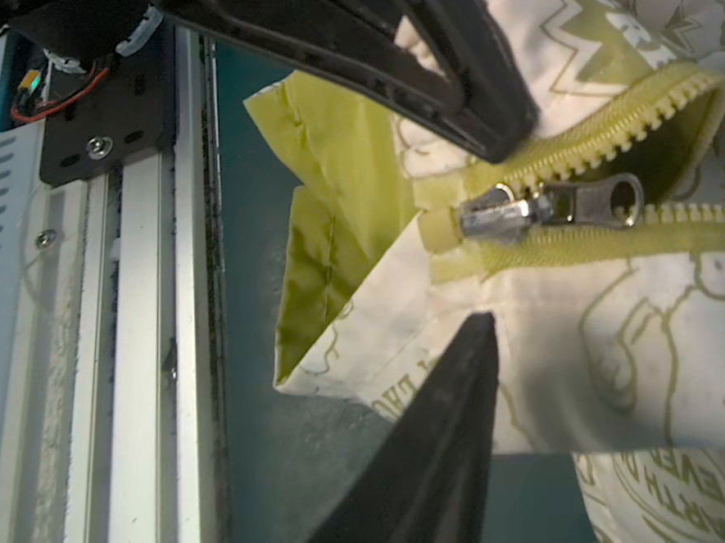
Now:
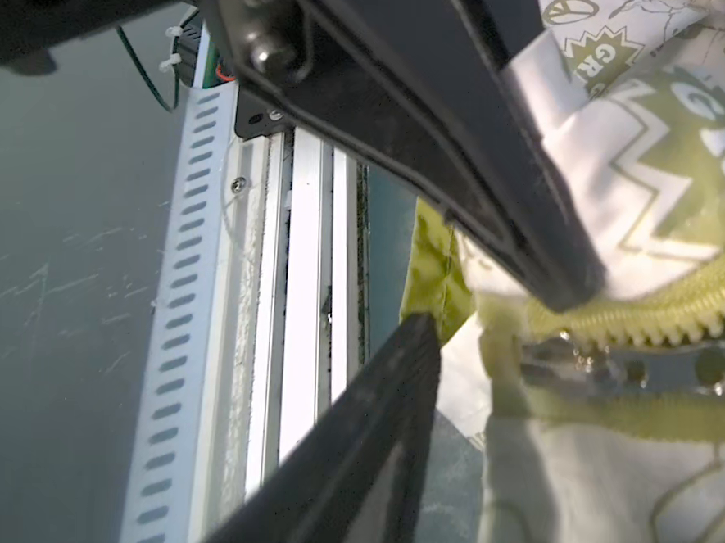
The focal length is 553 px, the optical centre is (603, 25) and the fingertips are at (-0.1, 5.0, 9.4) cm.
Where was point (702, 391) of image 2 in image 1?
[615, 224]
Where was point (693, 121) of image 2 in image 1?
[599, 7]
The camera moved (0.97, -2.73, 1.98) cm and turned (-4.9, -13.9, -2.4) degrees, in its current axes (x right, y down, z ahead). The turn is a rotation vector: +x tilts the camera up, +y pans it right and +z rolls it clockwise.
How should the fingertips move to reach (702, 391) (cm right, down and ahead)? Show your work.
Same point in image 1: (615, 224)
Lens distortion: small
With the camera's turn undone = (615, 224) rotated by (4.9, 13.9, 2.4) degrees = (743, 181)
Shift in y = 181 - 391 = -210 px
Pixels from centre = 181 - 25 = 156 px
Depth = (focal length * move down - pixels from centre * move ahead) / shift = (553 * (-2.73) - 156 * 1.98) / (-210) = (-1509.69 - 308.88) / (-210) = -1818.57 / (-210) = 8.7 cm
Right of the camera ~ 1.5 cm
Down from the camera ~ 5.4 cm
Offset = (right, down, depth) - fingertips = (1.5, 5.4, 8.7) - (-0.1, 5.0, 9.4) = (1.6, 0.4, -0.7) cm
Between the fingers? yes
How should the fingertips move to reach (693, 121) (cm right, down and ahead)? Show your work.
Same point in image 1: (599, 7)
Lens distortion: small
With the camera's turn undone = (599, 7) rotated by (4.9, 13.9, 2.4) degrees = (738, -39)
Shift in y = -39 - 121 = -160 px
Pixels from centre = -39 - 25 = -64 px
Depth = (focal length * move down - pixels from centre * move ahead) / shift = (553 * (-2.73) - (-64) * 1.98) / (-160) = (-1509.69 - (-126.72)) / (-160) = -1382.97 / (-160) = 8.6 cm
Right of the camera = (x - centre x) * depth / focal length = (693 - 603) * 8.6 / 553 = 1.4 cm
Down from the camera = (y - centre y) * depth / focal length = (121 - 25) * 8.6 / 553 = 1.5 cm
Offset = (right, down, depth) - fingertips = (1.4, 1.5, 8.6) - (-0.1, 5.0, 9.4) = (1.5, -3.5, -0.8) cm
Between the fingers? no
